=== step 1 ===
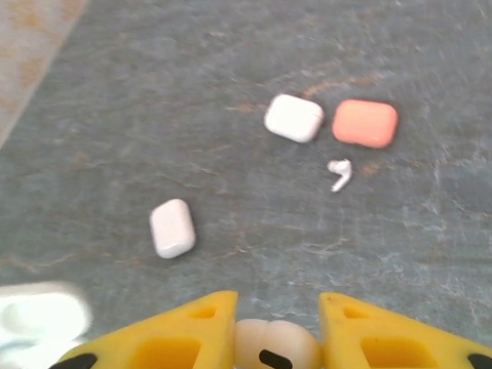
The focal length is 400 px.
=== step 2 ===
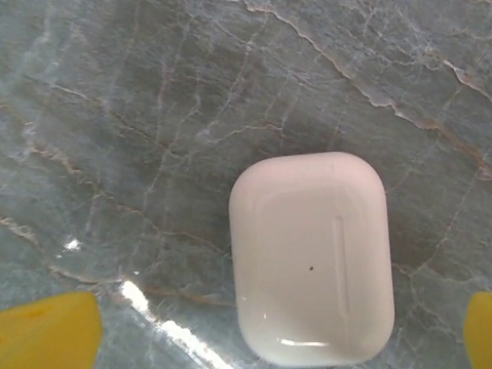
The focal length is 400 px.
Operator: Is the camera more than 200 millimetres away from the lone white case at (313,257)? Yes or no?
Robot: no
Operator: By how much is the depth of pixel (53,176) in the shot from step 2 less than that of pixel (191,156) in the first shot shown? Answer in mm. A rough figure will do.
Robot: 337 millimetres
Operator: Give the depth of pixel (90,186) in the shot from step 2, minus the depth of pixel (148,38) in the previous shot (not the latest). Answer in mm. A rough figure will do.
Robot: -443 millimetres
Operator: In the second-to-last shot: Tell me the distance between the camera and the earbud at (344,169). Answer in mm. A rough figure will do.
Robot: 377 millimetres
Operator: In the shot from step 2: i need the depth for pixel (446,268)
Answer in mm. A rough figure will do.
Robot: 122 millimetres
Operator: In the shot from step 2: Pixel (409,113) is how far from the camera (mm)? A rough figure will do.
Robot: 120 millimetres
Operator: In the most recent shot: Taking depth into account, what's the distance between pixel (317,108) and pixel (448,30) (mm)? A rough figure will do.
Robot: 47 millimetres
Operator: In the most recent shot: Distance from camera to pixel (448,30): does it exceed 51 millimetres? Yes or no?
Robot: yes
